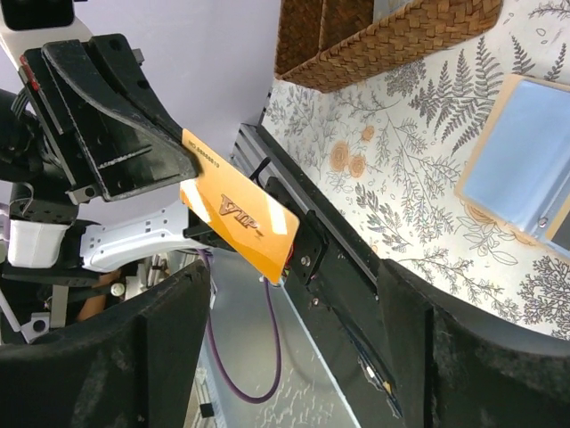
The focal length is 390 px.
**Quick one: depth of the point at (299, 112) (inches)? A rough figure will do. Answer in a sentence.**
The depth at the point at (299, 112) is 23 inches.

**Could you tell me how far apart the point at (507, 41) and the point at (552, 208) really are (inches)? A rough figure will do. Answer in a sentence.**
In the real scene, the point at (507, 41) and the point at (552, 208) are separated by 6 inches, point to point.

**distance from camera to the point at (477, 264) (inches)? A rough figure will do. Answer in a sentence.**
The estimated depth of the point at (477, 264) from the camera is 12 inches.

**What depth would a depth sensor at the camera report for the point at (508, 71) (inches)? A rough figure will do. Answer in a sentence.**
Relative to the camera, the point at (508, 71) sits at a depth of 12 inches.

**Order the point at (449, 28) and the point at (552, 208) by distance to the camera: which is closest? Answer in a sentence.**
Of the point at (449, 28) and the point at (552, 208), the one in front from the camera's view is the point at (552, 208).

**Depth estimate for the point at (507, 41), please. I need it in inches. A rough figure will do. Answer in a sentence.**
The depth at the point at (507, 41) is 12 inches.

**If you stretched a string from the point at (477, 264) straight to the point at (434, 236), how long would it be (inches)? A rough figure will do. Answer in a sentence.**
The point at (477, 264) and the point at (434, 236) are 2 inches apart.

